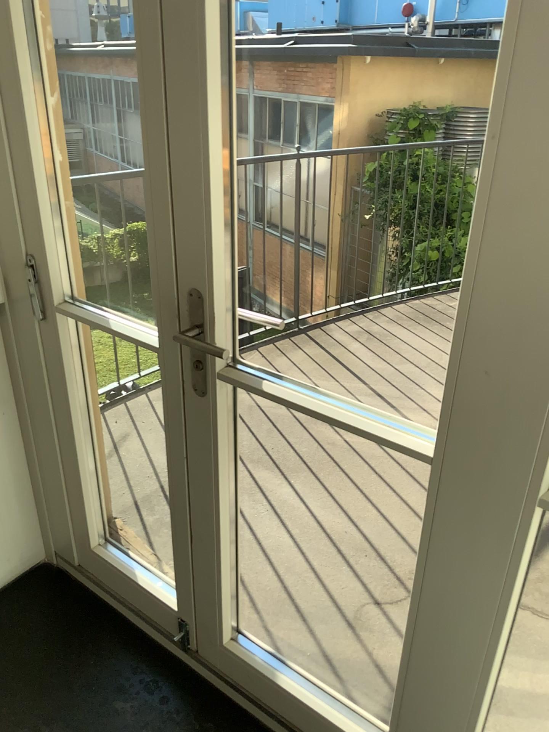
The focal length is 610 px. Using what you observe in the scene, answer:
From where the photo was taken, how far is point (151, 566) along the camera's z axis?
6.59 ft

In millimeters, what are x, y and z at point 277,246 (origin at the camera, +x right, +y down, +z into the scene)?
(7, -515, 2650)

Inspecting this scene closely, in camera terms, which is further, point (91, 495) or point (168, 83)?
point (91, 495)

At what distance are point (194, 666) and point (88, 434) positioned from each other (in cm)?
70

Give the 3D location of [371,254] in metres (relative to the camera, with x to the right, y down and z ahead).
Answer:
(0.53, -0.61, 3.37)

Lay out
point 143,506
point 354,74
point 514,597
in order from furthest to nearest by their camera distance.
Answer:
1. point 354,74
2. point 143,506
3. point 514,597

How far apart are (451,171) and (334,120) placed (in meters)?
1.35

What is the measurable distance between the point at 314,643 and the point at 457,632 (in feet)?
2.58

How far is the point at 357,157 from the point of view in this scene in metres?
2.98

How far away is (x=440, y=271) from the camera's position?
3.98 m

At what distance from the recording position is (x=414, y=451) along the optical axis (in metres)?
0.98

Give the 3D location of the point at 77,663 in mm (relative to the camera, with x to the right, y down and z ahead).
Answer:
(-549, 829, 1682)

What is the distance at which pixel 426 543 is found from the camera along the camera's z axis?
102 cm

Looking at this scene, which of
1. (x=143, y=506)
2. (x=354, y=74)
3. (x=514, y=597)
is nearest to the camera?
(x=514, y=597)

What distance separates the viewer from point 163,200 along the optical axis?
1.12 m

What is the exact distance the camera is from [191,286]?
45.4 inches

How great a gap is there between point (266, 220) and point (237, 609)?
4.96 feet

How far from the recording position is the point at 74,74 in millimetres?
1624

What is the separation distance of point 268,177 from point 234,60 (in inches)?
18.9

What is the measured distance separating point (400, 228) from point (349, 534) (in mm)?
2041

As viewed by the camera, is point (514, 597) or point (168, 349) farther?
point (168, 349)

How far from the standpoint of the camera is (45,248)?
1418 millimetres

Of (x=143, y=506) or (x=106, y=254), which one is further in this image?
(x=143, y=506)
